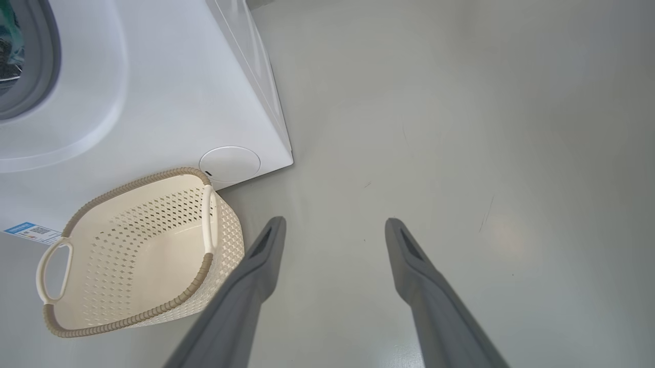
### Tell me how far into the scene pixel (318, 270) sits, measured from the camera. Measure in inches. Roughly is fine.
16 in.

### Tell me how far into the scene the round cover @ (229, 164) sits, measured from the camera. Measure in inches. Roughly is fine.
18 in.

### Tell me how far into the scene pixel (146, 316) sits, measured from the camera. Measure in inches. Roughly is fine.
11 in.

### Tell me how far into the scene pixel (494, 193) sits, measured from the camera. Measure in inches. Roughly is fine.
16 in.

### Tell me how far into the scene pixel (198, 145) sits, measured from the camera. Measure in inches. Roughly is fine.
16 in.

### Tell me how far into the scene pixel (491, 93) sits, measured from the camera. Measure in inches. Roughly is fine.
20 in.

